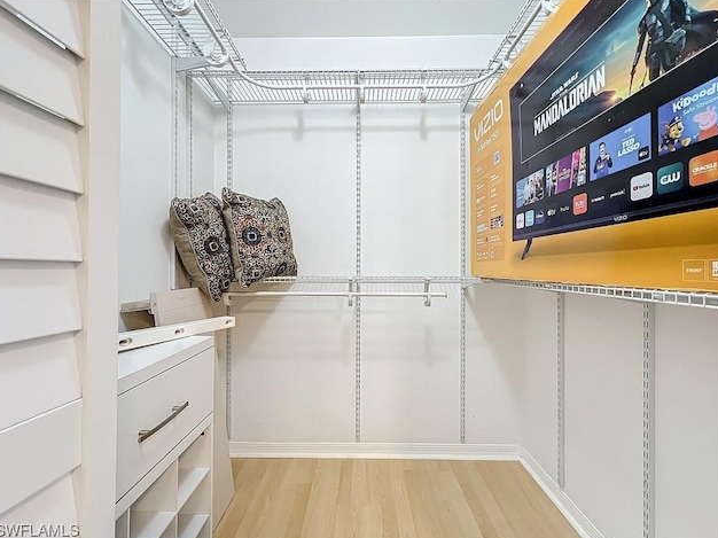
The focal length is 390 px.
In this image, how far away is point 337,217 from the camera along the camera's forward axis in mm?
2294

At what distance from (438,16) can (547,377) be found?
1957 millimetres

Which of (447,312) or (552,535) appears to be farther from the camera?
(447,312)

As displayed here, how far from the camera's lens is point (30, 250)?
1.72 feet

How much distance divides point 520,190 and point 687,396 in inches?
31.5

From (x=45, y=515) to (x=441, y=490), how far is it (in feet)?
5.71

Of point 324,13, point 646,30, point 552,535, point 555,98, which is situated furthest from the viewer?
point 324,13

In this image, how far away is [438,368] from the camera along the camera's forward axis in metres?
2.27

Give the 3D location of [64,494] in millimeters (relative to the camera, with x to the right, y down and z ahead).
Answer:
(-437, 336, 582)

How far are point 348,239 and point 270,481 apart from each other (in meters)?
1.34

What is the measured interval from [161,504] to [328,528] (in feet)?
2.44

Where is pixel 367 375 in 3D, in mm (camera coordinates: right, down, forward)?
(50, 617, 2273)

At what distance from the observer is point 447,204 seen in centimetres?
228

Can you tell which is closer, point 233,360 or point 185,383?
point 185,383

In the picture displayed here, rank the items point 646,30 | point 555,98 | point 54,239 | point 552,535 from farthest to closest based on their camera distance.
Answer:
point 552,535, point 555,98, point 646,30, point 54,239

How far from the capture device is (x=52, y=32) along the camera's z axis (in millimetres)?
548

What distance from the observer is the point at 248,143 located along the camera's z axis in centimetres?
230

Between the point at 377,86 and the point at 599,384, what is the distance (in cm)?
165

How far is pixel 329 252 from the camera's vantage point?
2.29 meters

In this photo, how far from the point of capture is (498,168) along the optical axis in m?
1.67

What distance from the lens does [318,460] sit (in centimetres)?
220

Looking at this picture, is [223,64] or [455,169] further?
[455,169]

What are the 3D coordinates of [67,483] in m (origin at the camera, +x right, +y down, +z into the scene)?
(-0.44, 0.32, 0.59)
